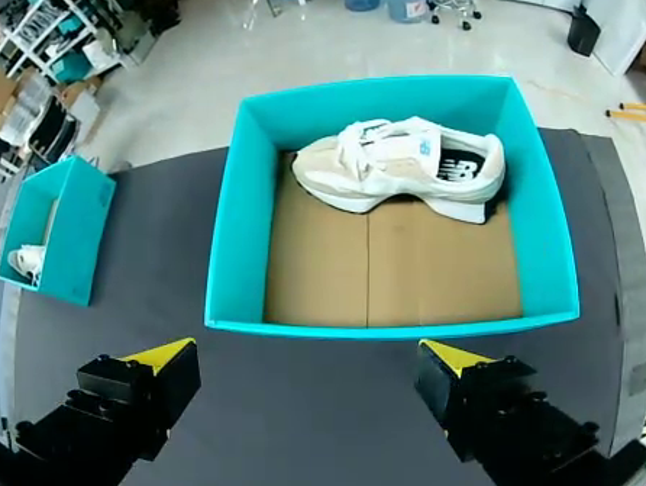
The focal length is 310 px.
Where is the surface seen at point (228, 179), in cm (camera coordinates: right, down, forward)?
(-10.9, -7.3, 33.4)

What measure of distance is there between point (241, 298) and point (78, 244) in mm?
436

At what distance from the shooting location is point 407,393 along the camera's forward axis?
0.346 metres

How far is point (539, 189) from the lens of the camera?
28.1 cm

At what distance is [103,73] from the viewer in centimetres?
256.0

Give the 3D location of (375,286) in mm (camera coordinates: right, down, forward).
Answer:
(70, 57, 394)

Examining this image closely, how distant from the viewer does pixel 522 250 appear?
0.341 m

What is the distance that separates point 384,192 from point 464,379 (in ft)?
1.041

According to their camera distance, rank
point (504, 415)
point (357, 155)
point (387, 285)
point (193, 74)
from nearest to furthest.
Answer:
point (504, 415), point (357, 155), point (387, 285), point (193, 74)

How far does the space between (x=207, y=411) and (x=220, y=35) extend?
2.722 m

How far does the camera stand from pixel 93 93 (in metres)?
2.346

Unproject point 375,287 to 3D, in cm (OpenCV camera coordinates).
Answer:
(7.0, 5.9, 39.4)

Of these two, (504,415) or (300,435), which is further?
(300,435)

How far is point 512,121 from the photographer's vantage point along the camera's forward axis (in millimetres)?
327

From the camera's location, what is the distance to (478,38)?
146.8cm

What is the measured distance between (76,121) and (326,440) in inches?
76.93

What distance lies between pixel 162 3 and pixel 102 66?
3.651ft

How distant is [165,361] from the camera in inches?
3.25

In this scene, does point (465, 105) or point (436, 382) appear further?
point (465, 105)

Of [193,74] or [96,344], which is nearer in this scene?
[96,344]

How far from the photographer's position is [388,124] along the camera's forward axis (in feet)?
1.151

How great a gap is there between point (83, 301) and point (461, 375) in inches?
27.21

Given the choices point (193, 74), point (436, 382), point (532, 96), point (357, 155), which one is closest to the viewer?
point (436, 382)
